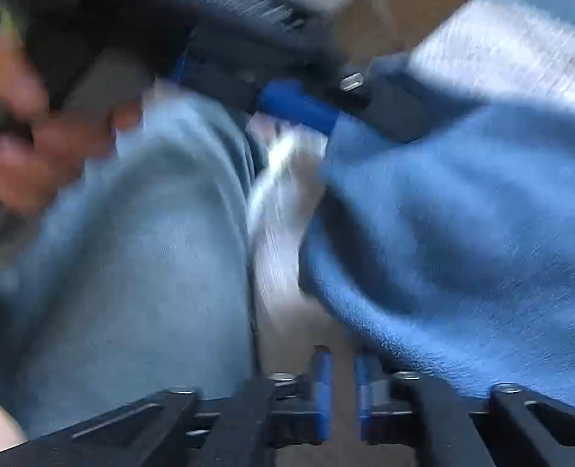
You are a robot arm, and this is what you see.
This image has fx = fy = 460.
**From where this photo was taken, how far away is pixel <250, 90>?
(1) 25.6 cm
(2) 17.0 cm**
2

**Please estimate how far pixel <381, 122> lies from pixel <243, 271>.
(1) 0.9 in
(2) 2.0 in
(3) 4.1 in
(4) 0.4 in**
3

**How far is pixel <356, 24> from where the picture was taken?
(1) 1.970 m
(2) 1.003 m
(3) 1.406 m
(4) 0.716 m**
2

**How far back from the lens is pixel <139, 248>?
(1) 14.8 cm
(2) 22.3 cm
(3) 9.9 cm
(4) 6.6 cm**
2

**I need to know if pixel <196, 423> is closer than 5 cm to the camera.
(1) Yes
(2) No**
2

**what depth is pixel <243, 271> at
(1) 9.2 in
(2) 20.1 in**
1

